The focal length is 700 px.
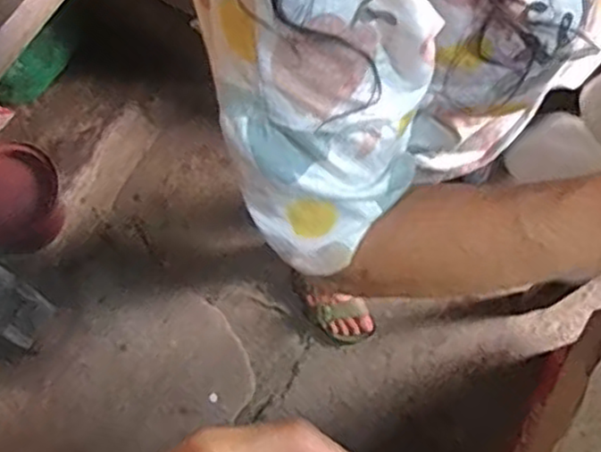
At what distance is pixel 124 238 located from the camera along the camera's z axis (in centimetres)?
152.4

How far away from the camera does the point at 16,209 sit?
4.528 feet

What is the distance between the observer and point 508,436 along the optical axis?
1451 millimetres

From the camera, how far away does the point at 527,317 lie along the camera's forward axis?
150.4 cm

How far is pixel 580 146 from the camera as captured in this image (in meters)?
0.481

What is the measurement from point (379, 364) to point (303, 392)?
0.165m

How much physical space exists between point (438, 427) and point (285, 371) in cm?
31.4

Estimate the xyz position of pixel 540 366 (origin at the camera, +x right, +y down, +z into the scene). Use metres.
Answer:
(0.460, 0.267, 1.473)

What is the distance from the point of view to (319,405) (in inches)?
57.70

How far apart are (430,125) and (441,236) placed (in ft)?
0.571

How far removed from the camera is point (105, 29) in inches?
86.70

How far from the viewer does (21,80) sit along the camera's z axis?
1567 mm

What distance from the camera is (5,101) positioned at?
1.568 meters

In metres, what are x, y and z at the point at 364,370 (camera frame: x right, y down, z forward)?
(0.122, 0.284, 1.479)

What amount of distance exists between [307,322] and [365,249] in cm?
105.8

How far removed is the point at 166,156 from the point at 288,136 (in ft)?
4.083

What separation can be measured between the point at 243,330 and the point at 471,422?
47.7cm

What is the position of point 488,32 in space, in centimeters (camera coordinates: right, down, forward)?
(10.1, -10.7, 39.0)
